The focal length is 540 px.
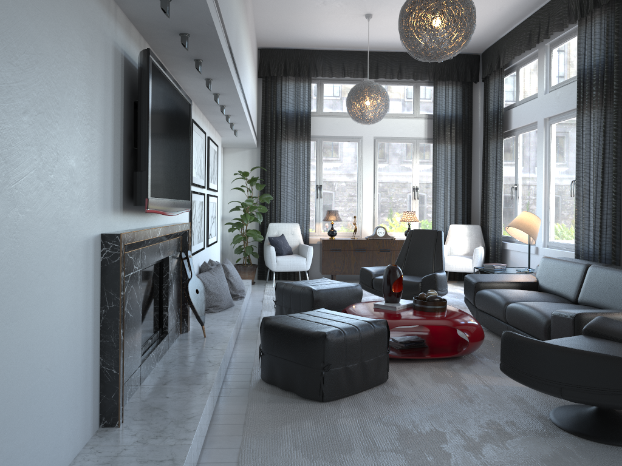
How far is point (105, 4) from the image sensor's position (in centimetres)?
214

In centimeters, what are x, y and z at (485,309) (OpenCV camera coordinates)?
(144, 81, 446)

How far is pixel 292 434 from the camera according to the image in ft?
7.97

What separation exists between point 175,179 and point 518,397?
7.30 feet

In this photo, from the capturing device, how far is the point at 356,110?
20.2 ft

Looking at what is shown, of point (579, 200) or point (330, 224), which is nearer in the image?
point (579, 200)

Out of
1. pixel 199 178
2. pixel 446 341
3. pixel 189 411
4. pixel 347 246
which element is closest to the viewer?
pixel 189 411

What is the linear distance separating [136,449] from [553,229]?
5.33m

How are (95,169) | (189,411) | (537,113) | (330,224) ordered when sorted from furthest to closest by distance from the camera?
(330,224) → (537,113) → (189,411) → (95,169)

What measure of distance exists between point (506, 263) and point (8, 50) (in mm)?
6751

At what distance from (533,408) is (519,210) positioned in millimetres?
4515

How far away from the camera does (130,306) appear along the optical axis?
95.9 inches

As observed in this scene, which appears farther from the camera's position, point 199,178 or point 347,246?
point 347,246

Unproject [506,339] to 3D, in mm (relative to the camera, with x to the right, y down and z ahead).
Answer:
(929, 608, 2552)

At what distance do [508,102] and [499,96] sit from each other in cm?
20

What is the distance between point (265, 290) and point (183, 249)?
3.01 meters

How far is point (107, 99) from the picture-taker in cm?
218

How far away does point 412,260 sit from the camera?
5619mm

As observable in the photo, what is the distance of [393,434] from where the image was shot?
8.03ft

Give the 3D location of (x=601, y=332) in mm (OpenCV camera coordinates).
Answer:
(1534, 638, 2841)

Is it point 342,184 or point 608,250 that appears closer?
point 608,250

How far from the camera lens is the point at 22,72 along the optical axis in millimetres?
1452

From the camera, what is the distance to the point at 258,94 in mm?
7744
